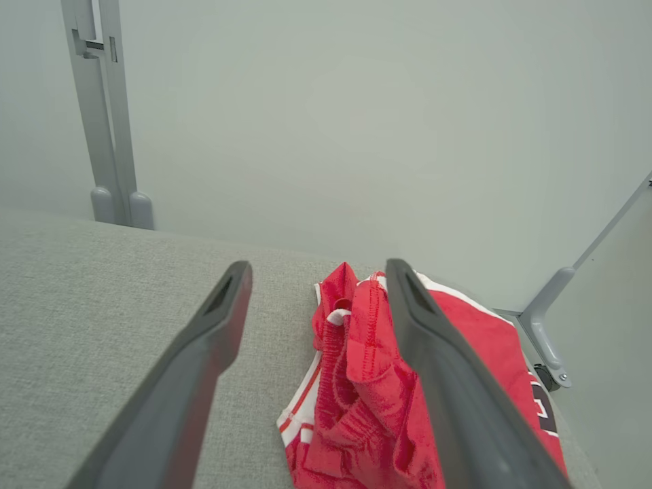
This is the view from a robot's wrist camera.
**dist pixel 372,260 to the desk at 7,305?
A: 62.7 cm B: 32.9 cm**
A: 62.7 cm

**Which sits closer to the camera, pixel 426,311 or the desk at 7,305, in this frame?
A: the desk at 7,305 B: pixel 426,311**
B: pixel 426,311

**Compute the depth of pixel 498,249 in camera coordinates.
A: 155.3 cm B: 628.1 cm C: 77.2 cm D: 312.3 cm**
C: 77.2 cm

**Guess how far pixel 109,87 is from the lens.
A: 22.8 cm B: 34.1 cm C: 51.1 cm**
C: 51.1 cm

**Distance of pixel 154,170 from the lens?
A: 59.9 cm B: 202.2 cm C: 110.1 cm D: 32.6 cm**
A: 59.9 cm

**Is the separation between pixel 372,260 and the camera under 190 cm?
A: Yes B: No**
A: Yes

